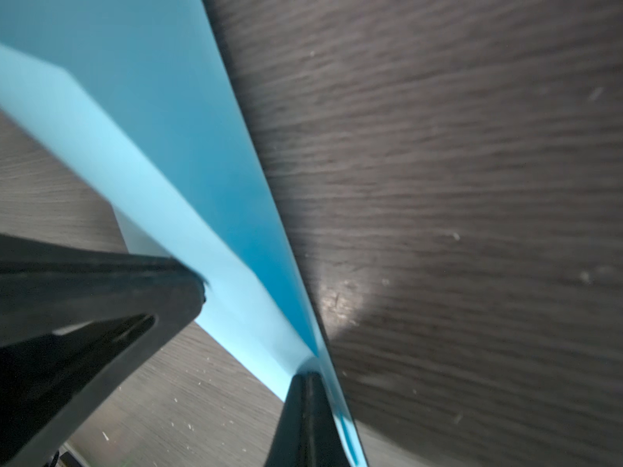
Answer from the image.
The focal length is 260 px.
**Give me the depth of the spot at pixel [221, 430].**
13.7 cm

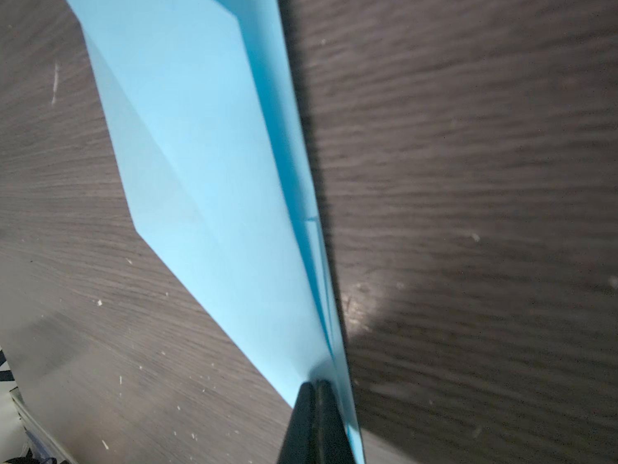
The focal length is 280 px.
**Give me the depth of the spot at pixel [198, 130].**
8.8 cm

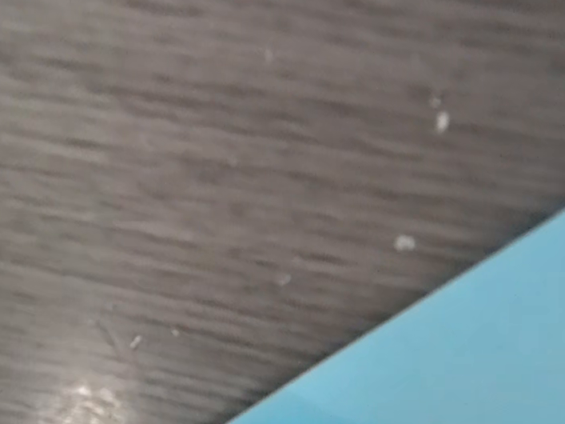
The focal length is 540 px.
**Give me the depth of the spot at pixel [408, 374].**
7.4 cm

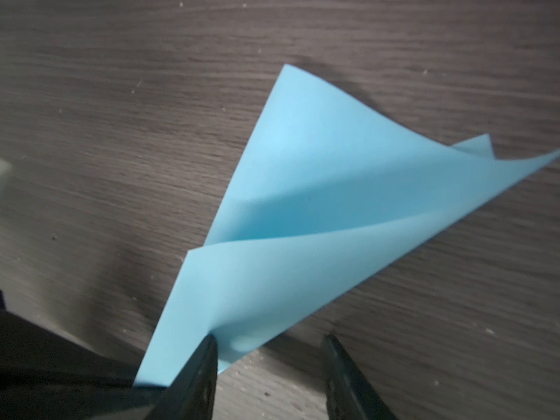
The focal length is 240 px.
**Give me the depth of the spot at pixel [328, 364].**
8.2 cm

